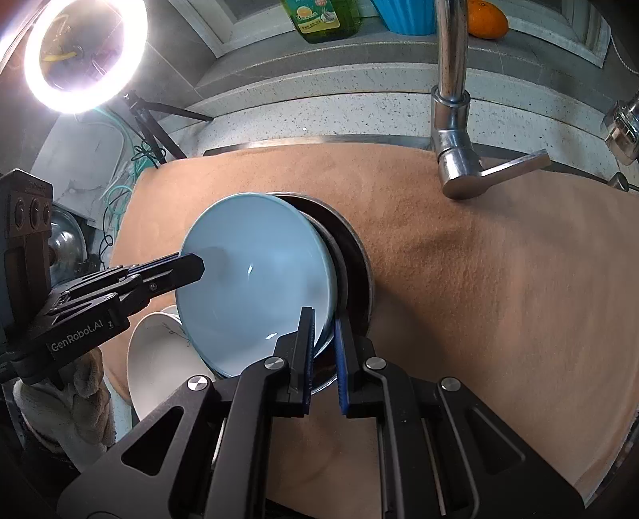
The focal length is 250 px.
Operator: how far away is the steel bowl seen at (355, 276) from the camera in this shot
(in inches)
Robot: 5.5
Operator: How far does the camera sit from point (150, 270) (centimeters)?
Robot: 12.4
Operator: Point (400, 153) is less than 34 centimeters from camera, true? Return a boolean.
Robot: True
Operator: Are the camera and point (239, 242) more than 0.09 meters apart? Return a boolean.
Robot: True
